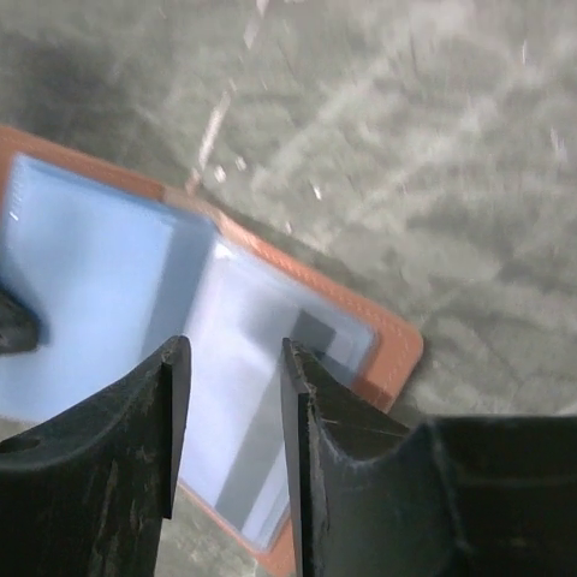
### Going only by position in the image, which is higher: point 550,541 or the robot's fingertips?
the robot's fingertips

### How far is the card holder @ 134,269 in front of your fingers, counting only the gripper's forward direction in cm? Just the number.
3.2

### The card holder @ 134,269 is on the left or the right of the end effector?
left

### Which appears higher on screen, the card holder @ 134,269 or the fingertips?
the card holder @ 134,269

